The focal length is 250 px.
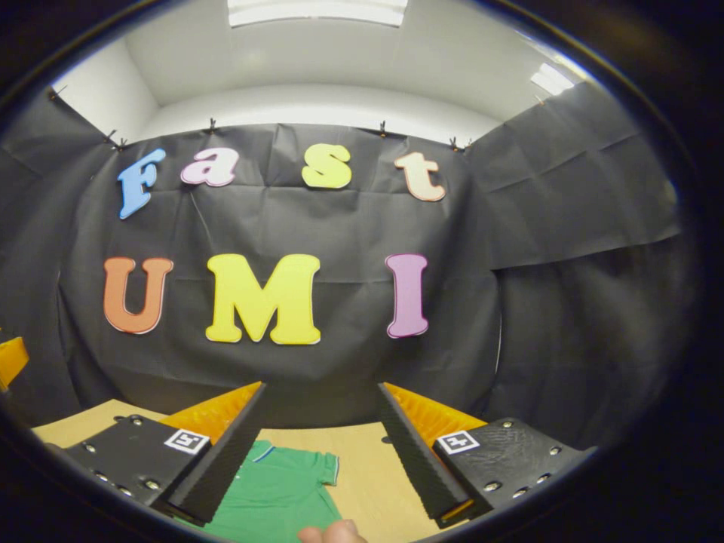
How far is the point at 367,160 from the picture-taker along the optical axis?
105.5 cm

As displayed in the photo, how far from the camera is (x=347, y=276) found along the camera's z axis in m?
0.808

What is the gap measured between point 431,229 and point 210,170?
3.222ft

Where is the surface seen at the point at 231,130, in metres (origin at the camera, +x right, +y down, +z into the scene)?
(-0.609, -0.819, 0.880)

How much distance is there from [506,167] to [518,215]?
1.147ft

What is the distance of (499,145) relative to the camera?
3.538 ft

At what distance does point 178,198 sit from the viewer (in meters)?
0.707

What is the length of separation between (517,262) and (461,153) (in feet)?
3.052

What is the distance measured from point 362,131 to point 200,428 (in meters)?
1.432

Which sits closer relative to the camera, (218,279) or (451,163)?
(218,279)

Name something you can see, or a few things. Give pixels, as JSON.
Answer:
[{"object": "shirt", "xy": [275, 494]}]

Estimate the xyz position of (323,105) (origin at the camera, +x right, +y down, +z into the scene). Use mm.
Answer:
(-197, -1300, 1287)

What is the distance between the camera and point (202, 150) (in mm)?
800

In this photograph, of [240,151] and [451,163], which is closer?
[240,151]

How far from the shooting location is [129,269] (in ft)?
1.855

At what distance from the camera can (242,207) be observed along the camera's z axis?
0.781 metres

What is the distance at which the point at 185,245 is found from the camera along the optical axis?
67.2cm

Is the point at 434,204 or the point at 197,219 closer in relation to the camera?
the point at 197,219
